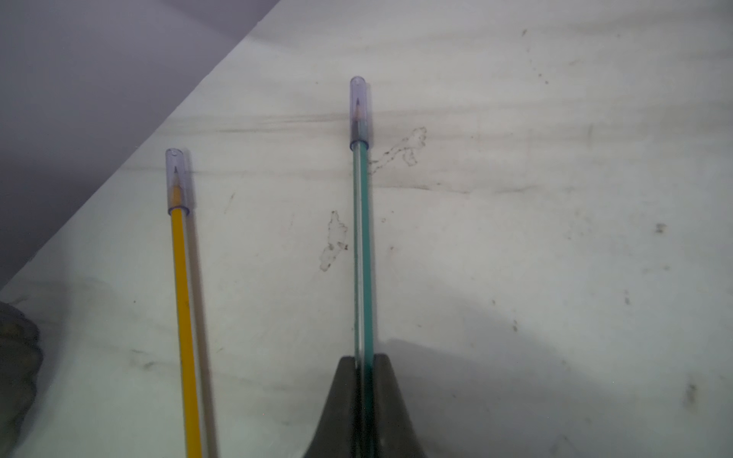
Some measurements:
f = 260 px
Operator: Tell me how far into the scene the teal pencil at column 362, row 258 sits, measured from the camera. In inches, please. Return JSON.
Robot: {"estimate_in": 4.6}
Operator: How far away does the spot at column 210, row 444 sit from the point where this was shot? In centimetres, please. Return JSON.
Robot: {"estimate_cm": 10.3}
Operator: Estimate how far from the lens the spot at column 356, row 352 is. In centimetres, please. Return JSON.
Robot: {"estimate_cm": 10.1}
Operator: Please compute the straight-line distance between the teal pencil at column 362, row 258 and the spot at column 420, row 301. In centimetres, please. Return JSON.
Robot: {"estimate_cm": 3.0}
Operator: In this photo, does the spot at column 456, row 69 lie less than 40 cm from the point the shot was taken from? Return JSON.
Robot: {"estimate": true}
